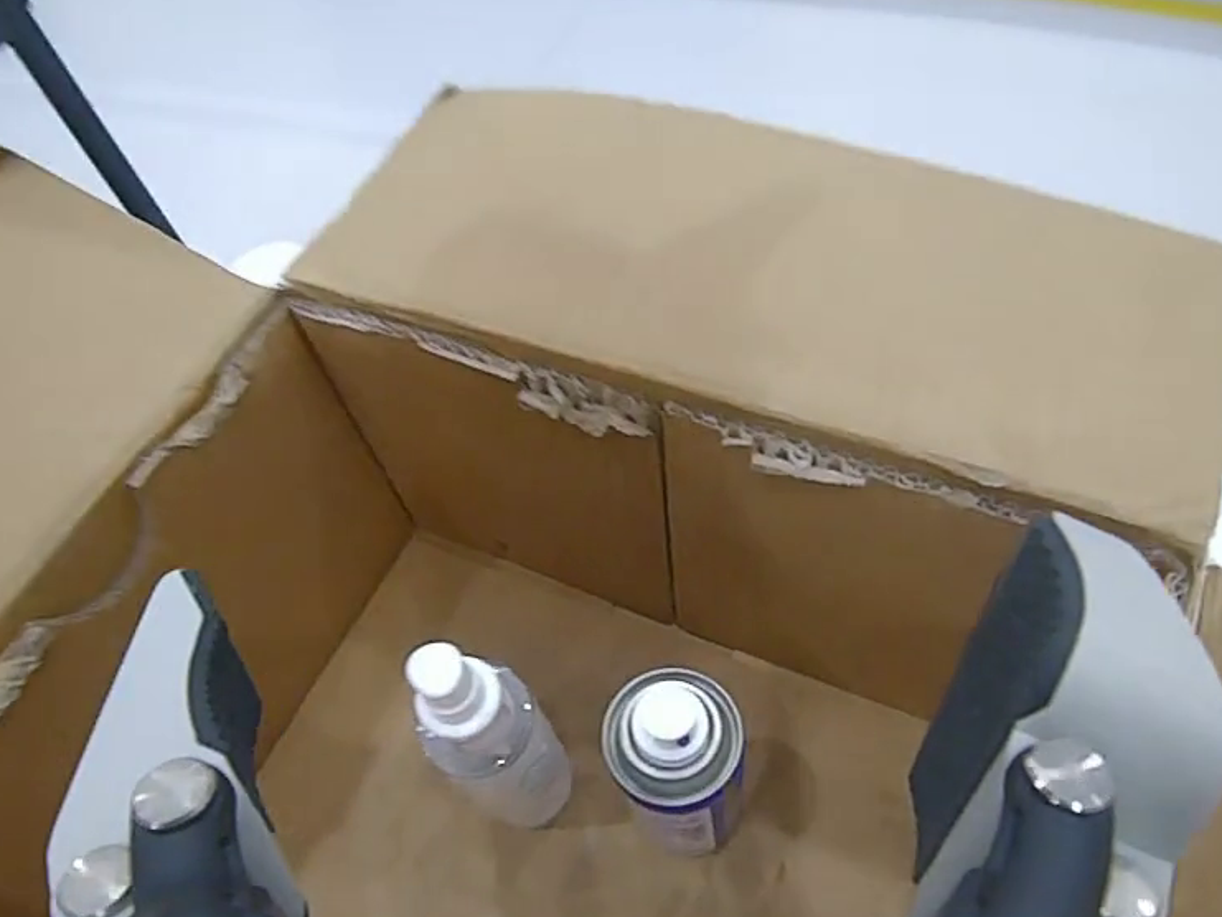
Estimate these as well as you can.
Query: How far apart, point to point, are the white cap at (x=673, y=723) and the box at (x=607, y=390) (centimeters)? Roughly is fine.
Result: I'd say 11 centimeters.
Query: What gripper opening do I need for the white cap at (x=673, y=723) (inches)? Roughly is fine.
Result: Approximately 1 inch.
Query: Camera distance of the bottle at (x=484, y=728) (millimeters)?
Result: Maybe 242 millimeters.
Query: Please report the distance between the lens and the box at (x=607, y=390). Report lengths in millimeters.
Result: It's about 253 millimeters away.
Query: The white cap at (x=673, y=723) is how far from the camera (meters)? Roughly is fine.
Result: Close to 0.25 meters.
